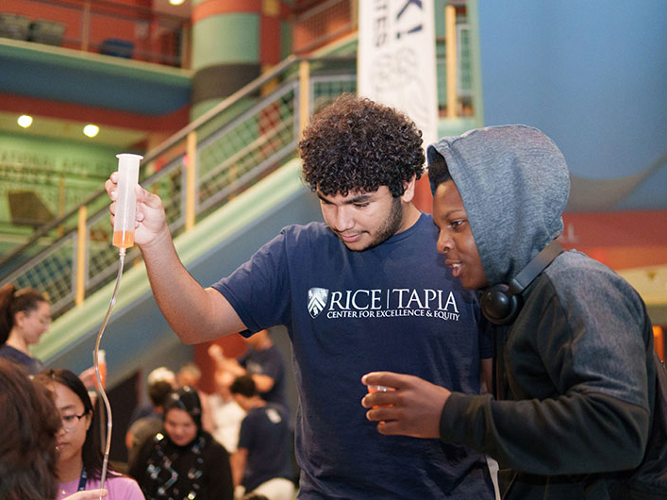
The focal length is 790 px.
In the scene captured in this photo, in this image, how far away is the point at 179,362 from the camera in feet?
38.0

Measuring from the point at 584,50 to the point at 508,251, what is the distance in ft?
15.9

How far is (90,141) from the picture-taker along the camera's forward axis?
43.4 ft

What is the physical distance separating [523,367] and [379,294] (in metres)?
0.65

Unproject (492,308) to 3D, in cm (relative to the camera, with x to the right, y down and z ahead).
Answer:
(26, 10, 131)

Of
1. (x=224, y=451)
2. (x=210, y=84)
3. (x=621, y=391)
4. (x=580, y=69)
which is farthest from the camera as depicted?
(x=210, y=84)

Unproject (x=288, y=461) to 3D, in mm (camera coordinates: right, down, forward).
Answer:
(-299, 1400, 5245)

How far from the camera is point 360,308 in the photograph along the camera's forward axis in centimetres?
190

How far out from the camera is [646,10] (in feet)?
18.5

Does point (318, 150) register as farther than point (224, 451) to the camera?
No

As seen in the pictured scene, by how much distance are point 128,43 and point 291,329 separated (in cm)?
1064

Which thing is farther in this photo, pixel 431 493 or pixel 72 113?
pixel 72 113

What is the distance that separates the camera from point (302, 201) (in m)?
6.64

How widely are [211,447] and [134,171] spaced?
2.70 meters

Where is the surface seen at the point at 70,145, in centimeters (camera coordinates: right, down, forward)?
(-439, -174, 1327)

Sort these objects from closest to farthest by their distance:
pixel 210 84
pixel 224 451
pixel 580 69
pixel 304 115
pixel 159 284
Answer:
pixel 159 284
pixel 224 451
pixel 580 69
pixel 304 115
pixel 210 84

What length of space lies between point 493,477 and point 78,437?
1.40 m

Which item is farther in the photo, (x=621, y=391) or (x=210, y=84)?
(x=210, y=84)

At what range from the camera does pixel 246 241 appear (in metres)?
6.51

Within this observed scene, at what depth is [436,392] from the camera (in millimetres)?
1228

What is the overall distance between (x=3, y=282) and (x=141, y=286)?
79.1 inches

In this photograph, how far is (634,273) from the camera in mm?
8907

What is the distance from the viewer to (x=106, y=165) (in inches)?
533
